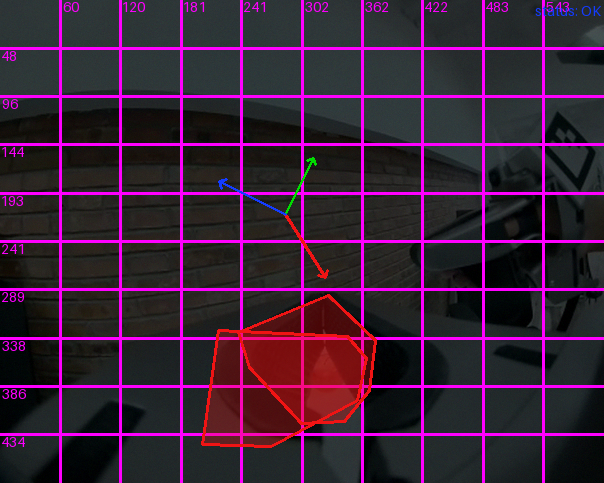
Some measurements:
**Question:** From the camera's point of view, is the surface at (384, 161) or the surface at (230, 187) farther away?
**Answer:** surface at (384, 161)

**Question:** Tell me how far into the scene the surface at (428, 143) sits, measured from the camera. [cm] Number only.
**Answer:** 86.5

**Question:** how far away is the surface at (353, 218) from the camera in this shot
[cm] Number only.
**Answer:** 77.6

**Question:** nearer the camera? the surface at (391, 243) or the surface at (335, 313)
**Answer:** surface at (335, 313)

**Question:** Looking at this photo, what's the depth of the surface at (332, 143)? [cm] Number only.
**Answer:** 69.4

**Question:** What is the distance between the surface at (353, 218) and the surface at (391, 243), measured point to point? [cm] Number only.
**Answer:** 29.8

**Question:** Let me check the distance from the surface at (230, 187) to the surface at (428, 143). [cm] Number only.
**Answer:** 106.3

